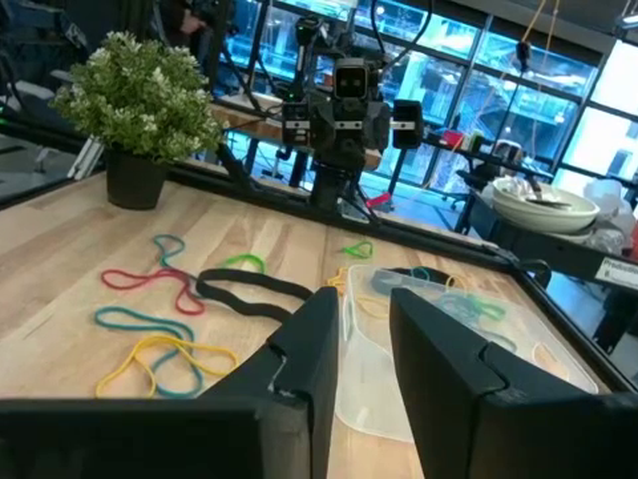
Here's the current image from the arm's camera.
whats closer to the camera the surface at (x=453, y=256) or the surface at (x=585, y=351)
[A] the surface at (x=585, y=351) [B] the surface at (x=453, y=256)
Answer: [A] the surface at (x=585, y=351)
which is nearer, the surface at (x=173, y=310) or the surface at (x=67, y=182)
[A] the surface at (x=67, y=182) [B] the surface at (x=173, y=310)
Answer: [B] the surface at (x=173, y=310)
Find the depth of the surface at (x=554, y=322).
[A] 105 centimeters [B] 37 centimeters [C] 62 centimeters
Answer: [C] 62 centimeters
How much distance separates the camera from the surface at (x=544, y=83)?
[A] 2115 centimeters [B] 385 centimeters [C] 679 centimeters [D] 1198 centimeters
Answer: [B] 385 centimeters
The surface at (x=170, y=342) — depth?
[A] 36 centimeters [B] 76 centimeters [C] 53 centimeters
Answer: [A] 36 centimeters
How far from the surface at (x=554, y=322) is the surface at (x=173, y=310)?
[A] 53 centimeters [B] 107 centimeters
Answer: [A] 53 centimeters
